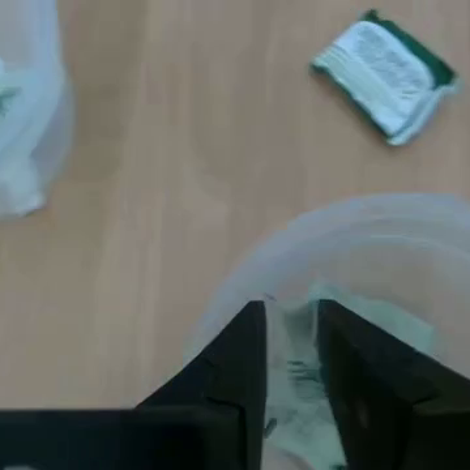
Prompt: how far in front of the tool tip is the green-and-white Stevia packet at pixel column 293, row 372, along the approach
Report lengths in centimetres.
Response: 2.3 cm.

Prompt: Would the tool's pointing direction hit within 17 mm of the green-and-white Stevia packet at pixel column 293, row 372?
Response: No.

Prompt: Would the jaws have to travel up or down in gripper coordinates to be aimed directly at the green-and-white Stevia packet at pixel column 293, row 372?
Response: Down.

